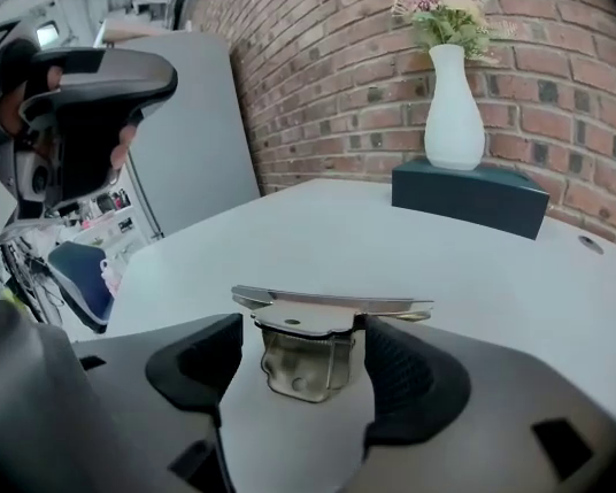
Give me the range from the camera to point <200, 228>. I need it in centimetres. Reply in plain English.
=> Looking through the camera, point <200, 228> is about 37.7 cm away.
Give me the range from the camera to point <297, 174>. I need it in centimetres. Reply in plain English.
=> Looking through the camera, point <297, 174> is about 69.0 cm away.
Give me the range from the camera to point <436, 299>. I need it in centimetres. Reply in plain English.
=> Looking through the camera, point <436, 299> is about 13.8 cm away.
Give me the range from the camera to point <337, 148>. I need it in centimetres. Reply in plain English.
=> Looking through the camera, point <337, 148> is about 49.6 cm away.
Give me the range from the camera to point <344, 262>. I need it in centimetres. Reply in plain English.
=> Looking through the camera, point <344, 262> is about 20.4 cm away.
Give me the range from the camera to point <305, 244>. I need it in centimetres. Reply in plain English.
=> Looking through the camera, point <305, 244> is about 25.1 cm away.
